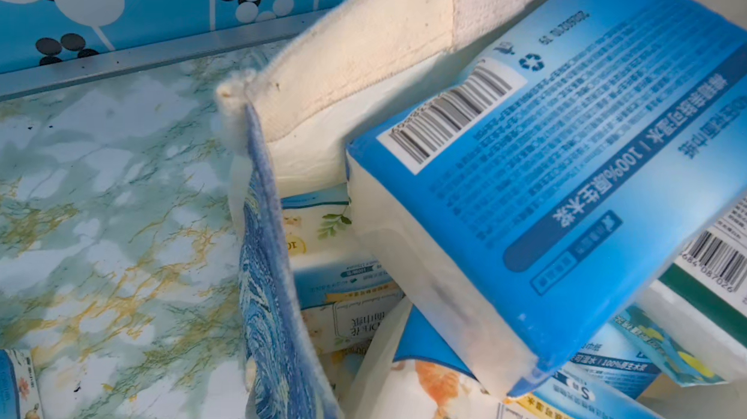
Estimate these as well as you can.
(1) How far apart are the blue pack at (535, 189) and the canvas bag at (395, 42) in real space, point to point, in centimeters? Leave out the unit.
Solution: 6.0
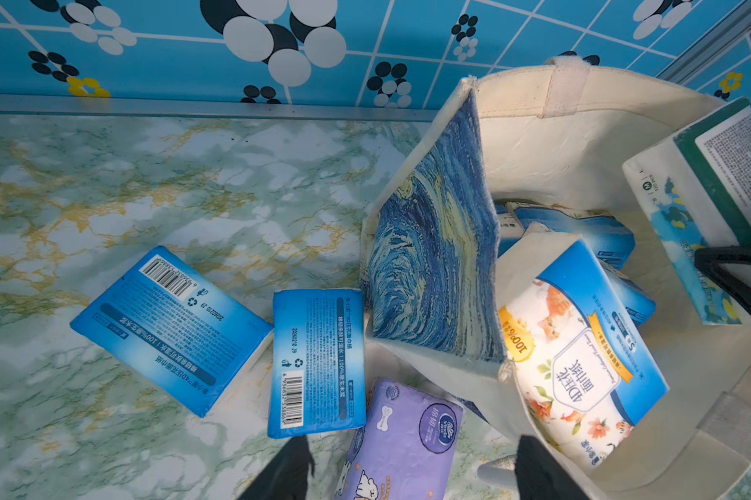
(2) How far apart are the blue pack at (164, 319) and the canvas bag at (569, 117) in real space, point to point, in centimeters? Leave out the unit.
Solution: 37.2
